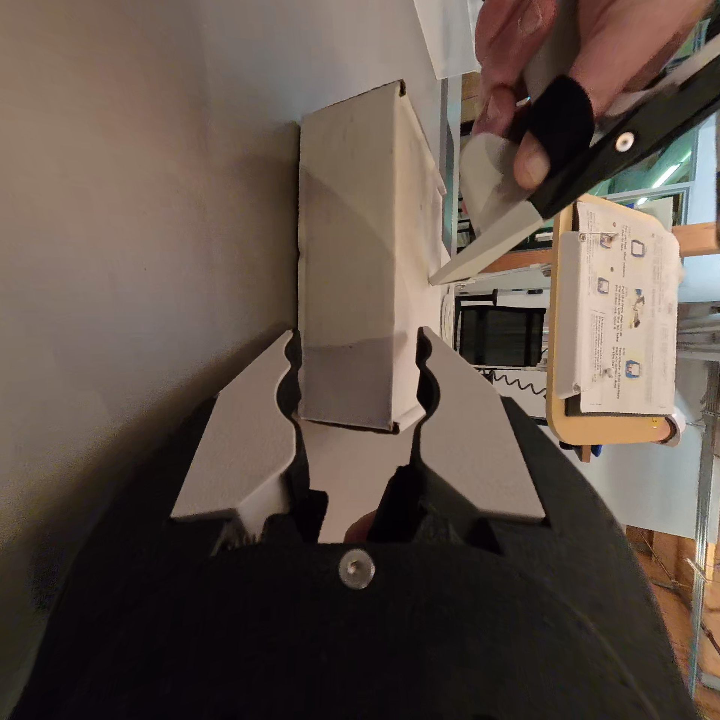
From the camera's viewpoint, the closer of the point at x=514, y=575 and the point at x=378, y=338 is the point at x=514, y=575.
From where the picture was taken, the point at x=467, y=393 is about 9.3 centimetres away.
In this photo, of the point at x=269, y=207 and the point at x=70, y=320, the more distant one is the point at x=269, y=207.
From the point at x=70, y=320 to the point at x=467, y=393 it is 10.9 centimetres.
